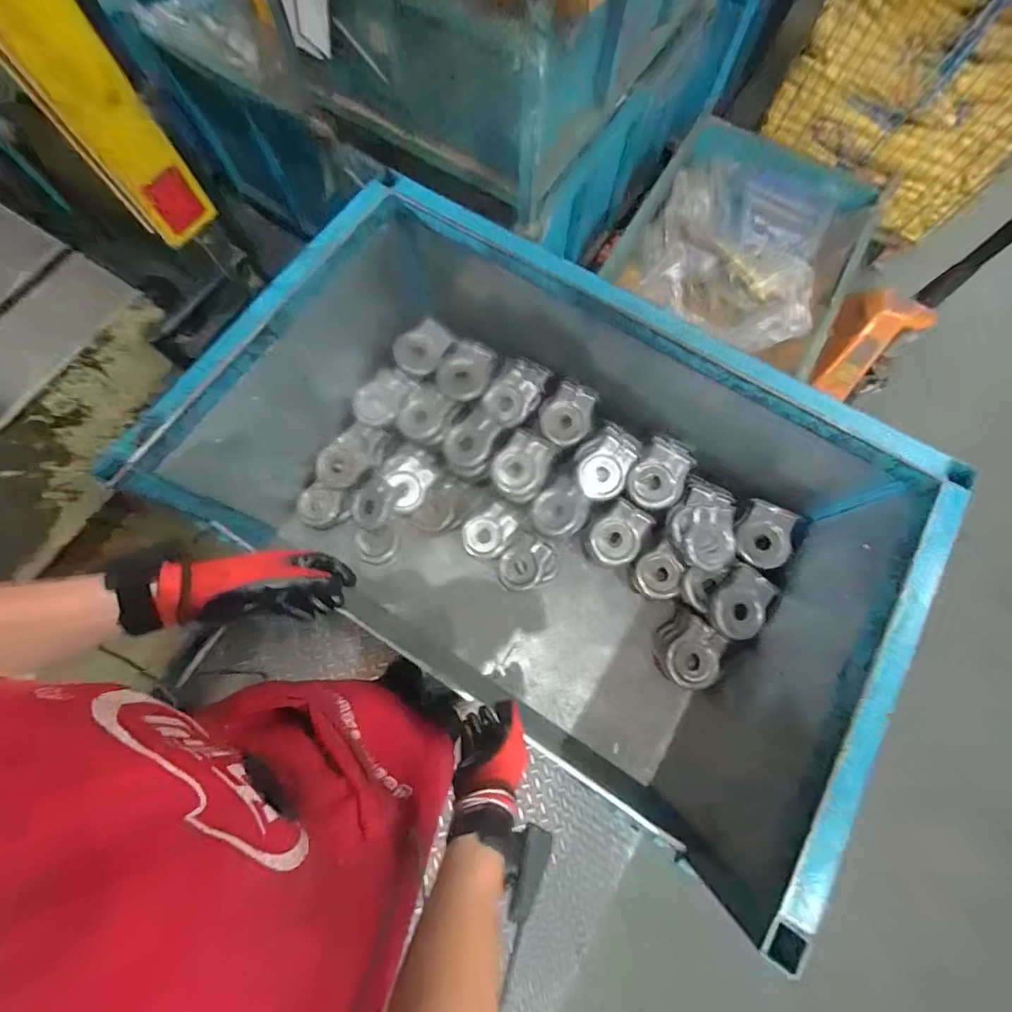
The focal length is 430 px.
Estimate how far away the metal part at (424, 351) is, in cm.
90.9
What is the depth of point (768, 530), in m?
0.795
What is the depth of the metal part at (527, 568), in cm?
90.9
